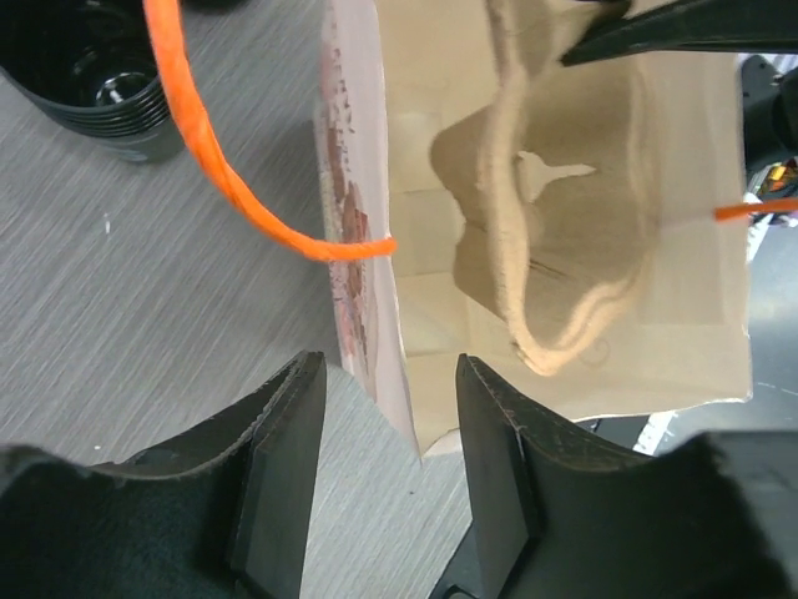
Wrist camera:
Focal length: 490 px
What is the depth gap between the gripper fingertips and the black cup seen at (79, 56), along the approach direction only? 23.5 cm
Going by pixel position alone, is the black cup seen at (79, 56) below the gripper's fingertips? no
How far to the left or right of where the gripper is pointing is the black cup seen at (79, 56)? 19.8 cm left
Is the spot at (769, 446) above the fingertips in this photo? no
